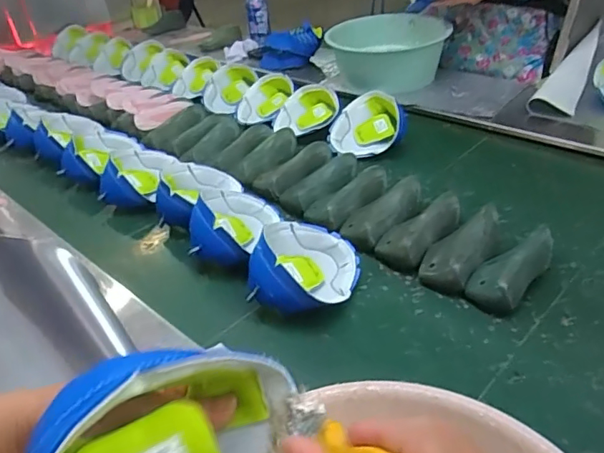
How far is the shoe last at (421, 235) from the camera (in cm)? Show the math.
Edge pixels: (455, 195), (387, 265)
Actual span ≈ 15.3 cm
Span in the image = √((455 - 387)² + (265 - 195)²) = 98 px
Focal length ≈ 530 px
Distance from the camera = focal length · actual span / span in the image = 530 · 15.3 / 98 = 82.7 cm
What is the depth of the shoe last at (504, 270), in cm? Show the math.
Edge pixels: (546, 226), (480, 308)
Actual span ≈ 14.7 cm
Span in the image = √((546 - 480)² + (308 - 226)²) = 105 px
Distance from the camera = focal length · actual span / span in the image = 530 · 14.7 / 105 = 74.2 cm
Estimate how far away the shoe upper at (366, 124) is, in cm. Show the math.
Edge pixels: (329, 128), (405, 128)
Actual span ≈ 16.4 cm
Span in the image = 405 - 329 = 76 px
Distance from the camera = focal length · actual span / span in the image = 530 · 16.4 / 76 = 114.4 cm
